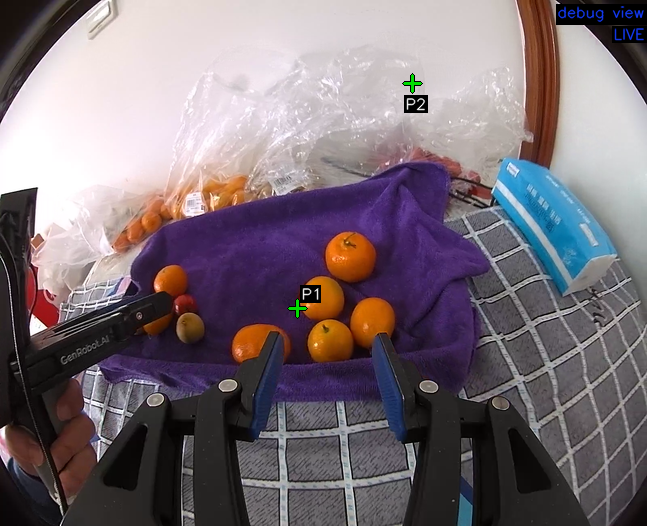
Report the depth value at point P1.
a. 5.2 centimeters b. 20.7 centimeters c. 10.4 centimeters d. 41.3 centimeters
b.
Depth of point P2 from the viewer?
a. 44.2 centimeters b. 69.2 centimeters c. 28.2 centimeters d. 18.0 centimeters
d.
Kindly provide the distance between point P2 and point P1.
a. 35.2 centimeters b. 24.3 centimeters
b.
